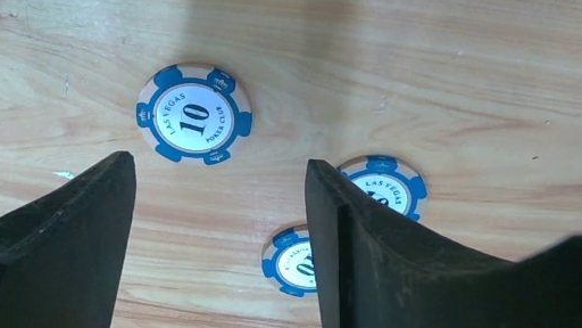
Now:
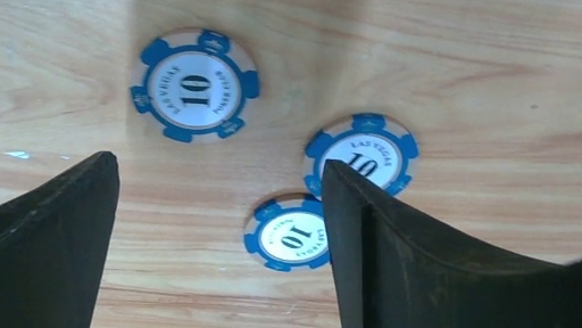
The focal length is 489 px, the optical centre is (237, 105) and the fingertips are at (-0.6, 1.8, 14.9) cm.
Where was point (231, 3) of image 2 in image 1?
[266, 55]
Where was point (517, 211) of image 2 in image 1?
[517, 252]
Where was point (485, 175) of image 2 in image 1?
[489, 218]
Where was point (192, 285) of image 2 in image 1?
[211, 304]
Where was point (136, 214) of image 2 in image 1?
[165, 235]
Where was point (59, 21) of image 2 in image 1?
[112, 61]
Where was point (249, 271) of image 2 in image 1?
[265, 294]
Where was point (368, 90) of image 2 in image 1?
[383, 135]
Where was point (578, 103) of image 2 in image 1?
[576, 156]
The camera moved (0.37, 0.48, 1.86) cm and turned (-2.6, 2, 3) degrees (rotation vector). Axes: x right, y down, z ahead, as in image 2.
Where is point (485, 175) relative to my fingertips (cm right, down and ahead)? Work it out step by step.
Match in image 1: (489, 218)
Lens distortion: small
Without the rotation = (489, 218) rotated by (2.6, -2, -3) degrees = (471, 181)
Disparity in x = 471 - 485 = -14 px
Pixels from centre = 471 - 237 = 234 px
Depth = (focal length * move right - pixels from centre * move ahead) / disparity = (489 * 0.37 - 234 * 1.86) / (-14) = (180.93 - 435.24) / (-14) = -254.31 / (-14) = 18.2 cm
Right of the camera = (x - centre x) * depth / focal length = (485 - 237) * 18.2 / 489 = 9.2 cm
Down from the camera = (y - centre y) * depth / focal length = (175 - 105) * 18.2 / 489 = 2.6 cm
Offset = (right, down, depth) - fingertips = (9.2, 2.6, 18.2) - (-0.6, 1.8, 14.9) = (9.8, 0.8, 3.3) cm
Between the fingers? no
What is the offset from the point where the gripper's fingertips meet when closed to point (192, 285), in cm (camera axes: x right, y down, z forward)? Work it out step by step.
Match in image 1: (211, 304)
Lens distortion: small
Without the rotation = (211, 304) rotated by (2.6, -2, -3) degrees = (204, 280)
Disparity in x = 204 - 192 = 12 px
Pixels from centre = 204 - 237 = -33 px
Depth = (focal length * move right - pixels from centre * move ahead) / disparity = (489 * 0.37 - (-33) * 1.86) / 12 = (180.93 - (-61.38)) / 12 = 242.31 / 12 = 20.2 cm
Right of the camera = (x - centre x) * depth / focal length = (192 - 237) * 20.2 / 489 = -1.9 cm
Down from the camera = (y - centre y) * depth / focal length = (285 - 105) * 20.2 / 489 = 7.4 cm
Offset = (right, down, depth) - fingertips = (-1.9, 7.4, 20.2) - (-0.6, 1.8, 14.9) = (-1.3, 5.6, 5.3) cm
Between the fingers? no
